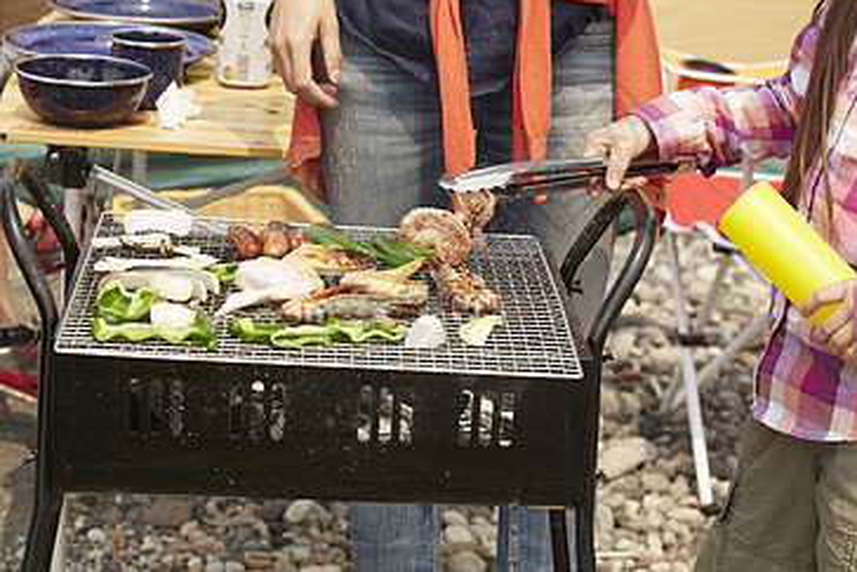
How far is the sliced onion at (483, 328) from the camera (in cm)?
195.3
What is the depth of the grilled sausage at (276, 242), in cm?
218.2
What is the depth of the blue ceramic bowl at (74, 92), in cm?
269.9
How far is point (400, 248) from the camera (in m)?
2.190
